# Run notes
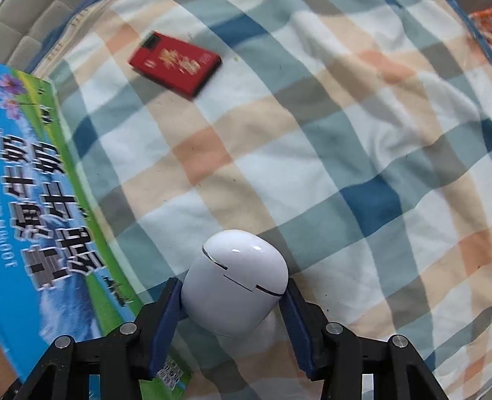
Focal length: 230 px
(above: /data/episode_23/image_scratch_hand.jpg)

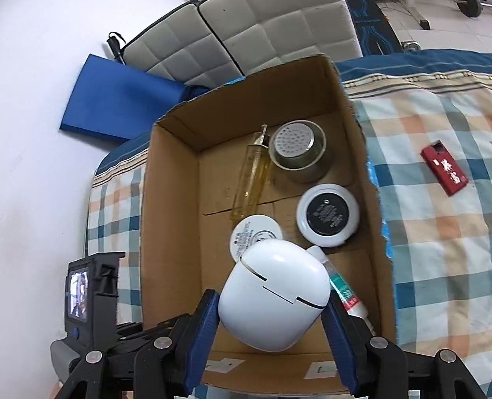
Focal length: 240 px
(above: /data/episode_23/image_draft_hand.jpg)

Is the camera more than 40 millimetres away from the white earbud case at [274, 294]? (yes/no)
yes
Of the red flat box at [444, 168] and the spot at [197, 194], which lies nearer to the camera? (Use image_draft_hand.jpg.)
the red flat box at [444, 168]
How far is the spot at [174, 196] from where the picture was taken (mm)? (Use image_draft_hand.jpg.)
357 millimetres
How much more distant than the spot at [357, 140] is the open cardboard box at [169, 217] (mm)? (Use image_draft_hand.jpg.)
123 millimetres
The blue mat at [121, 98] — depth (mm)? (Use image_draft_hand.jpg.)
750 millimetres
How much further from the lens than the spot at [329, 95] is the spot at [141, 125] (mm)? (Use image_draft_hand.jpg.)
491 millimetres
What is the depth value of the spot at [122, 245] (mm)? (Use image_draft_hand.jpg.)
488 millimetres
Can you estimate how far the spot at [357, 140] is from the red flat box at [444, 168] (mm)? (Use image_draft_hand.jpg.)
149 millimetres
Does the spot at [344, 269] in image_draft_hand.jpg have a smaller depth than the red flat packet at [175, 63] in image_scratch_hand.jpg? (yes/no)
no
